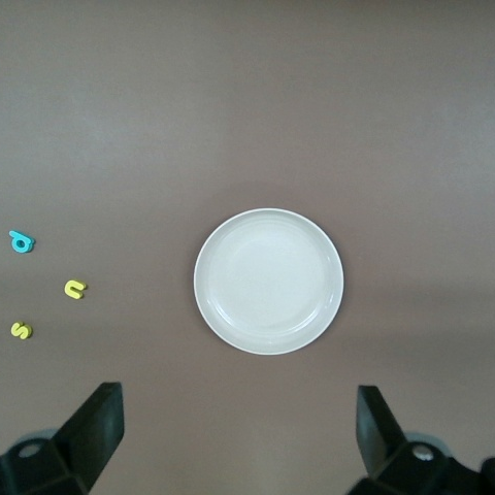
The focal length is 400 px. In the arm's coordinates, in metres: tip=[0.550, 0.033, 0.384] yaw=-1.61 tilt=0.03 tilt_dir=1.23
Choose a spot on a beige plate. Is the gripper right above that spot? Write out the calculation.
Beige plate: at (268, 281)
Where the gripper would land: (266, 262)
Error right in the image ≈ 0.003 m
Error up in the image ≈ -0.025 m
Image right, in the arm's axes = (cos(yaw), sin(yaw)) = (cos(-1.61), sin(-1.61)) = (-0.039, -0.999)
Image up, in the arm's axes = (-sin(yaw), cos(yaw)) = (0.999, -0.039)
Move = error right × image right + error up × image up = 0.003 × (-0.039, -0.999) + (-0.025) × (0.999, -0.039) = (-0.025, -0.002) m
Target = tip + move = (0.550, 0.033) + (-0.025, -0.002) = (0.525, 0.031) m
Distance to move = √((-0.025)² + (-0.002)²) = 0.025 m
Lined up (within 0.02 m)? 0.025 ≥ 0.02, so no
